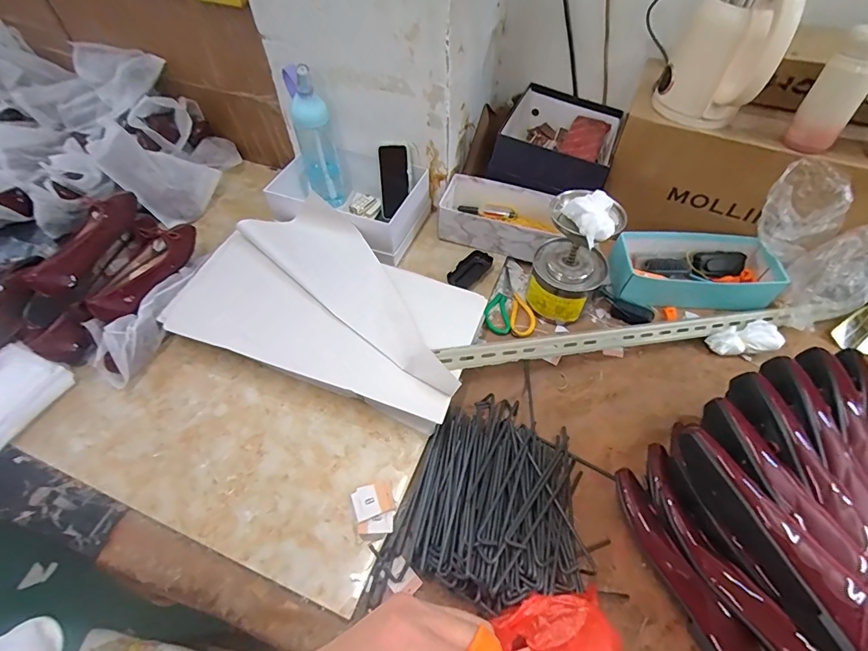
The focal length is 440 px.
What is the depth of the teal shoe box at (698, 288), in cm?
91.6
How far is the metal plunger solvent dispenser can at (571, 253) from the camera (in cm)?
81.2
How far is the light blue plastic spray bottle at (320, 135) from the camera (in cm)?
97.2
